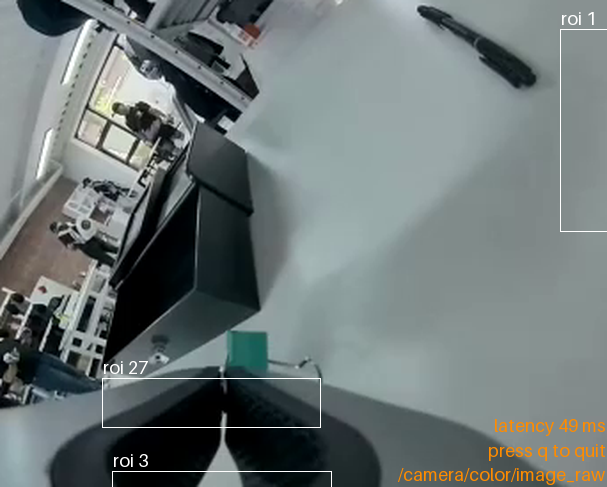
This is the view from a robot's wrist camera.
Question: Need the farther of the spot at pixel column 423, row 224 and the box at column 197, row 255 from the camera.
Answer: The box at column 197, row 255.

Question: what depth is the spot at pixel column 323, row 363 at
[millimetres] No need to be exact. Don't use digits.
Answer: One hundred forty millimetres.

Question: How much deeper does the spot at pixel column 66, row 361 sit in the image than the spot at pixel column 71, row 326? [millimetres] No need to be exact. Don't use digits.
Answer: One thousand two hundred fourteen millimetres.

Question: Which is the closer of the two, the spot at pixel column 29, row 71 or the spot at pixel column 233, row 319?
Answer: The spot at pixel column 233, row 319.

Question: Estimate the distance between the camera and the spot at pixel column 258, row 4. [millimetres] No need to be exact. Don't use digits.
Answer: One thousand seven hundred ninety-six millimetres.

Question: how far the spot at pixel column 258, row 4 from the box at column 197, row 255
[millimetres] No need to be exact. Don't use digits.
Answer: Two thousand five hundred ninety-six millimetres.

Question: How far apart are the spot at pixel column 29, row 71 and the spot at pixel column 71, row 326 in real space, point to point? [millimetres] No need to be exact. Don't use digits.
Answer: Three thousand three hundred seventy-one millimetres.

